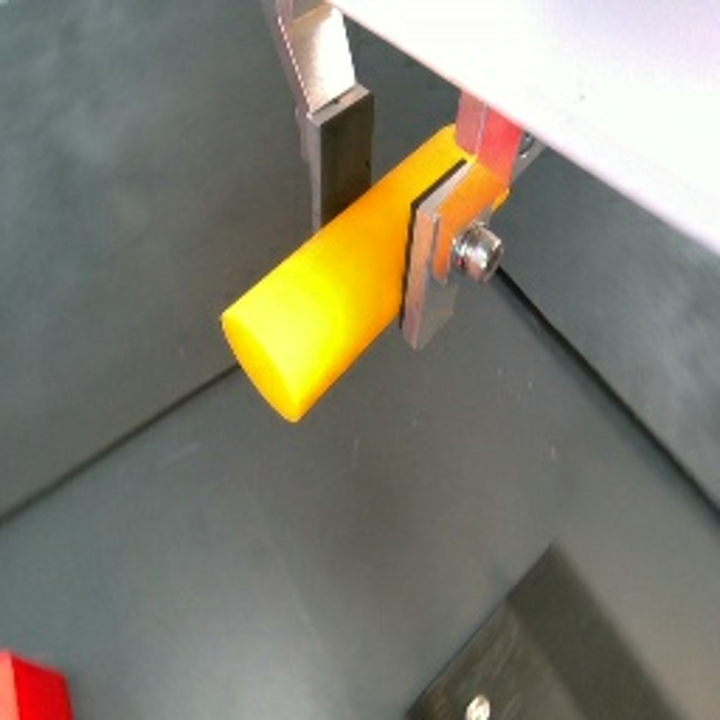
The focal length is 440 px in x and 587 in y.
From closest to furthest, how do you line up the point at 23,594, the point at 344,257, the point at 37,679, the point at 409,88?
the point at 344,257 < the point at 37,679 < the point at 23,594 < the point at 409,88

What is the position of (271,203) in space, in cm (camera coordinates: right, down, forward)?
(-6.0, -9.0, 33.0)

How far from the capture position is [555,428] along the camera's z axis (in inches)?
12.62

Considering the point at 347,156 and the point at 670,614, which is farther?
the point at 670,614

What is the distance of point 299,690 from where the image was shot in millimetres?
245

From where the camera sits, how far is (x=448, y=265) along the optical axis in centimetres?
12.5

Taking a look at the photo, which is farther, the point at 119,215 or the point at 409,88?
the point at 409,88

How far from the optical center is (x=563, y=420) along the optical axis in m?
0.324

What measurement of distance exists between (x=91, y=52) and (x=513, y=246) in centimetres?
32.5

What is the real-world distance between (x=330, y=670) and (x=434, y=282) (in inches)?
7.66

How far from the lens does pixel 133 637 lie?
25.6 cm

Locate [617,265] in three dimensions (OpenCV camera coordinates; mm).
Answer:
(199, -55, 327)

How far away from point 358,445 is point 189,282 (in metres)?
0.148

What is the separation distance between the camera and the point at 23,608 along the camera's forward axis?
0.261 meters

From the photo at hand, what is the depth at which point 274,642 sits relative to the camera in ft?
0.837

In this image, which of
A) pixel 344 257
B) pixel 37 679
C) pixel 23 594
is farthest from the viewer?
pixel 23 594

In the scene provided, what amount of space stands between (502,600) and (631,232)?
8.77 inches

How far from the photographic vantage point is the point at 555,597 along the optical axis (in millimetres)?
243

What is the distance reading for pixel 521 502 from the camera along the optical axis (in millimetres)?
296

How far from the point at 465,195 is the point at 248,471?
0.229 metres

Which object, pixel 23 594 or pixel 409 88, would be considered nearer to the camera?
pixel 23 594

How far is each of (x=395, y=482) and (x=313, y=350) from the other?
7.45 inches

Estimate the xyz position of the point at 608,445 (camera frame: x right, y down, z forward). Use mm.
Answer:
(185, 45, 315)
